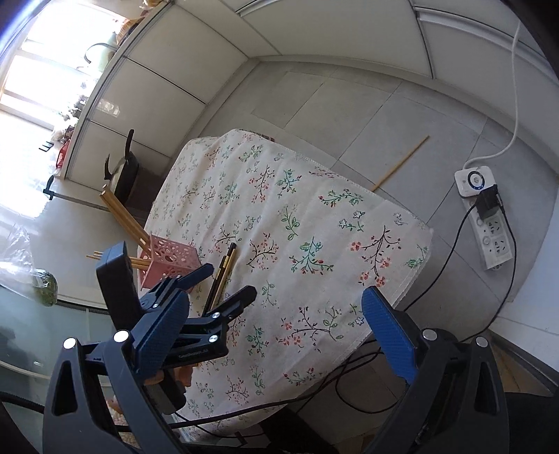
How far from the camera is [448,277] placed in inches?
12.76

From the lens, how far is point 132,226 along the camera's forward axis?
0.290 meters

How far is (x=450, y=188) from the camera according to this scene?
353 millimetres

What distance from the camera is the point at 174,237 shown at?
1.540 ft

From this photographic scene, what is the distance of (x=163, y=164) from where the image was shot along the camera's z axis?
120.2 centimetres

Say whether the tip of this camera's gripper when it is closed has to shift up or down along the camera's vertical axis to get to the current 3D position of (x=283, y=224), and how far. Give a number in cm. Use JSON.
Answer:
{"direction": "up", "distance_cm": 4.5}

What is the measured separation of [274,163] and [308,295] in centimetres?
19.9

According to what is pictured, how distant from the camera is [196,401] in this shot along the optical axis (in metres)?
0.299

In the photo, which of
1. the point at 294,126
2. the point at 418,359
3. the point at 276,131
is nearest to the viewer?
the point at 418,359

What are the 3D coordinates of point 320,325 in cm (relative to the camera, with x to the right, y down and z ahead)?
(4.7, 10.1, 21.1)

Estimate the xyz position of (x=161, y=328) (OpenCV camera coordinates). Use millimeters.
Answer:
(-51, 43, 79)

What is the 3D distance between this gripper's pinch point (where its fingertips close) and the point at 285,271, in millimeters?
131

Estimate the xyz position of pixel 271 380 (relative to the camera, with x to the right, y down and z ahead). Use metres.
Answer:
(-0.006, 0.186, 0.222)

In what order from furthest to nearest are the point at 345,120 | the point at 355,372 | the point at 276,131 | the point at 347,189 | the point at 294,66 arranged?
the point at 294,66, the point at 276,131, the point at 345,120, the point at 355,372, the point at 347,189

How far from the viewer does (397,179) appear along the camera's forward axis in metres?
0.444

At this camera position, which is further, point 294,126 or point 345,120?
point 294,126

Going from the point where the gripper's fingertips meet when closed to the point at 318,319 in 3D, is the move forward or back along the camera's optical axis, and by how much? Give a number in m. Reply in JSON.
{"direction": "forward", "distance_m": 0.086}

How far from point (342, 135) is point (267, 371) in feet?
2.003

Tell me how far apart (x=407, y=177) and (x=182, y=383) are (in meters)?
0.574

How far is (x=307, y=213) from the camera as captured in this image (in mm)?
259

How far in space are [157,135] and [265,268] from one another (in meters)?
1.217

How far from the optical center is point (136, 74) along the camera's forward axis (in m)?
0.743

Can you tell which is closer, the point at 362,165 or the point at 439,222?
the point at 439,222

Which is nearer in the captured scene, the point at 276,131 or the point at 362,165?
the point at 362,165

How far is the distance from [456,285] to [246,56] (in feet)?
4.847

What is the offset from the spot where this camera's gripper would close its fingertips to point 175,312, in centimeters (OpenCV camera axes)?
(-5.1, 0.4, -3.6)

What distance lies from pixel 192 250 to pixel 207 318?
0.821ft
